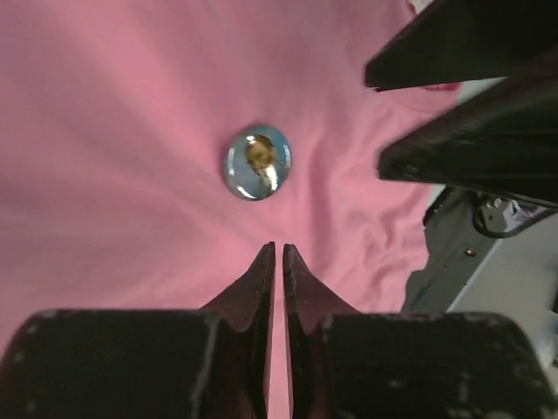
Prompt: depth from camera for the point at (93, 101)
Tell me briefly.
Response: 14 cm from the camera.

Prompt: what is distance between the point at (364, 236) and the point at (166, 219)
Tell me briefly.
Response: It comes to 14 cm.

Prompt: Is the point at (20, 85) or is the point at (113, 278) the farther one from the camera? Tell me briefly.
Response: That's the point at (113, 278).

